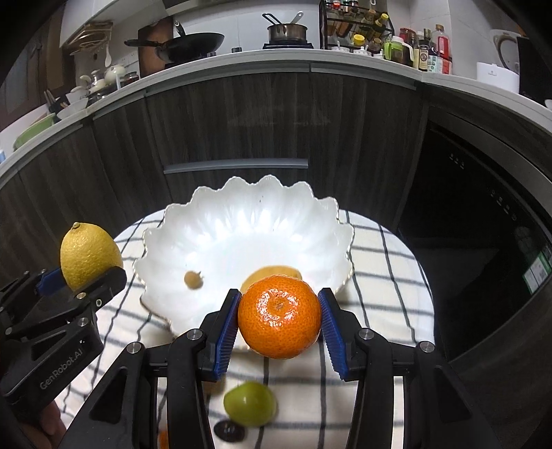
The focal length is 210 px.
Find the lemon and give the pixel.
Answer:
[88,256]

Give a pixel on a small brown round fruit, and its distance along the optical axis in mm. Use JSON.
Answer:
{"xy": [193, 279], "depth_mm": 264}

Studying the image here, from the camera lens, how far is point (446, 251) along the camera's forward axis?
477mm

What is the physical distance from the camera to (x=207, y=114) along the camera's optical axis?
611mm

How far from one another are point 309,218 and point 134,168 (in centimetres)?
86.6

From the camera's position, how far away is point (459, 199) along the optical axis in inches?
16.06

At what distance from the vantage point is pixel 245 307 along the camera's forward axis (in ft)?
0.327

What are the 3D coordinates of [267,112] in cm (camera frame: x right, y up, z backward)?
(-3.9, 40.3, -60.2)

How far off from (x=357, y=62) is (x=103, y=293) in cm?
73.0

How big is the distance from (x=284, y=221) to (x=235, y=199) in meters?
0.094

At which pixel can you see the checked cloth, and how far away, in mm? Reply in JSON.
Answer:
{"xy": [383, 263], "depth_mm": 300}

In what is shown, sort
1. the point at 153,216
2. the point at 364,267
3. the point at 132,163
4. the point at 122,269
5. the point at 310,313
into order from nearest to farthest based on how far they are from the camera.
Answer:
the point at 310,313 → the point at 122,269 → the point at 364,267 → the point at 153,216 → the point at 132,163

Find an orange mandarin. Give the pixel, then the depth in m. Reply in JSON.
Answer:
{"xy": [280, 316], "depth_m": 0.093}

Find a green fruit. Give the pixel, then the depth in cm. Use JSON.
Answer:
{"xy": [250, 402], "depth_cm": 14.0}

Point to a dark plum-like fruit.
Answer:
(229,432)

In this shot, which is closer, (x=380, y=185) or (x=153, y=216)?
(x=153, y=216)

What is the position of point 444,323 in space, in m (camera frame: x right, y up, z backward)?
(0.483, -0.250, -0.443)

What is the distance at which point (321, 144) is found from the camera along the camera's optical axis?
663mm

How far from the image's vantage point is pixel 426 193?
0.582 meters

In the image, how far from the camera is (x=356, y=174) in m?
0.722

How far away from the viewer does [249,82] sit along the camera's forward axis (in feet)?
1.747

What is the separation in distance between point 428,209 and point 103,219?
1.395m

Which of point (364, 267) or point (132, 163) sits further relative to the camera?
point (132, 163)
